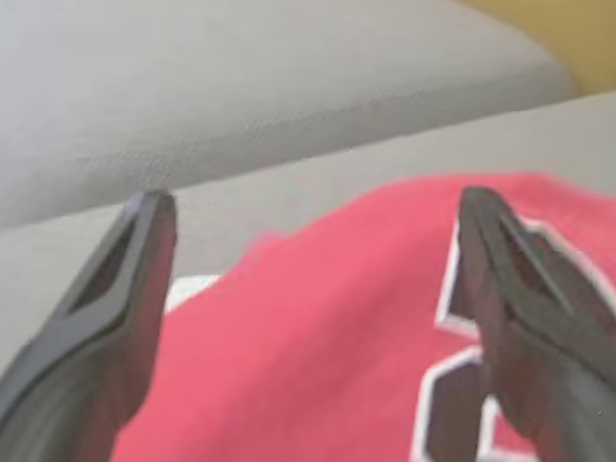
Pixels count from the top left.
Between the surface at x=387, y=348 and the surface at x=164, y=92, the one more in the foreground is the surface at x=387, y=348.
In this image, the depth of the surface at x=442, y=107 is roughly 25 inches.
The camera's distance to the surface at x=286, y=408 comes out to 8 inches.
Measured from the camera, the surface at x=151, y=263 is 4 inches away.
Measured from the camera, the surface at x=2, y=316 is 12 inches away.
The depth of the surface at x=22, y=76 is 24 inches.
